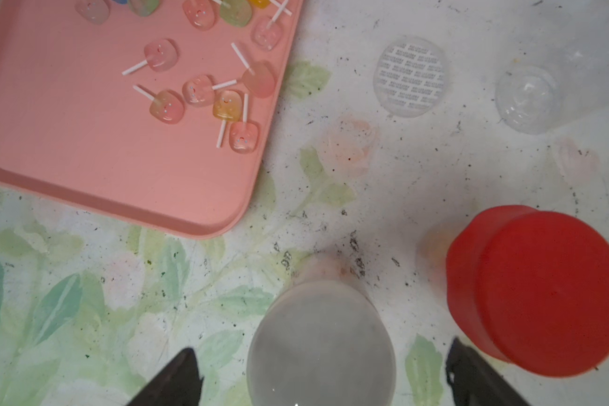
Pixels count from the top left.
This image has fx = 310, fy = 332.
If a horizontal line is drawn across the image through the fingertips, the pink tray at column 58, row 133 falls above it.
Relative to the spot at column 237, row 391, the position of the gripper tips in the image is higher.
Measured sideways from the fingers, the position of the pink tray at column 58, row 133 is 208 mm left.
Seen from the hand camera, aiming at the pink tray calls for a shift up.
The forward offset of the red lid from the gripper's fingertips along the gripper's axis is 36 mm.
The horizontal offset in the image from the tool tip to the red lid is 93 mm right.
